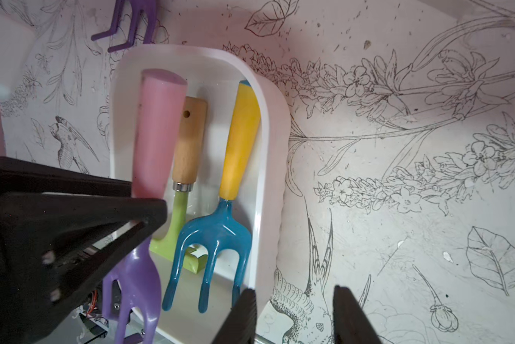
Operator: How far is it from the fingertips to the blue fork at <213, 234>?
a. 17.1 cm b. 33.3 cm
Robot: a.
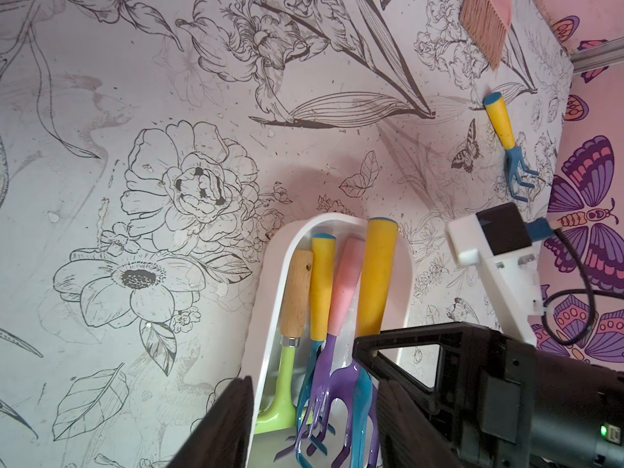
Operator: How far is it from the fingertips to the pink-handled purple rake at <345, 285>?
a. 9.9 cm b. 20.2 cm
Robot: b.
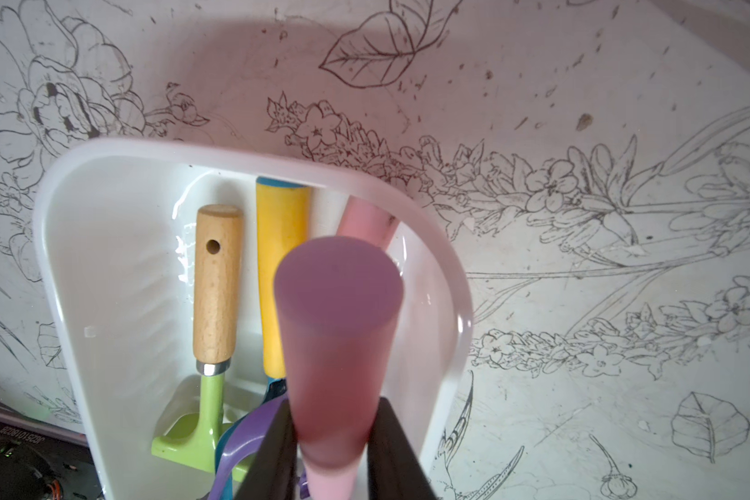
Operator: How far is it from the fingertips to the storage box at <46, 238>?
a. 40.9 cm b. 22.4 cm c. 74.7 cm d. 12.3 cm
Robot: d.
